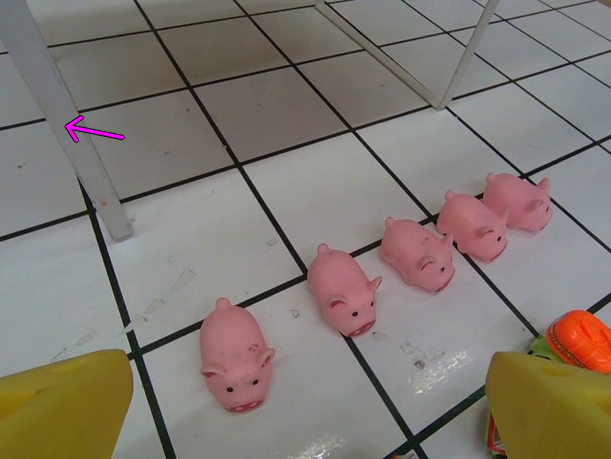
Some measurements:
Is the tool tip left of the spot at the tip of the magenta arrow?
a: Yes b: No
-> b
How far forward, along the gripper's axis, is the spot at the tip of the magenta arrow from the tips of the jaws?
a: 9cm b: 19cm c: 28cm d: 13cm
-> a
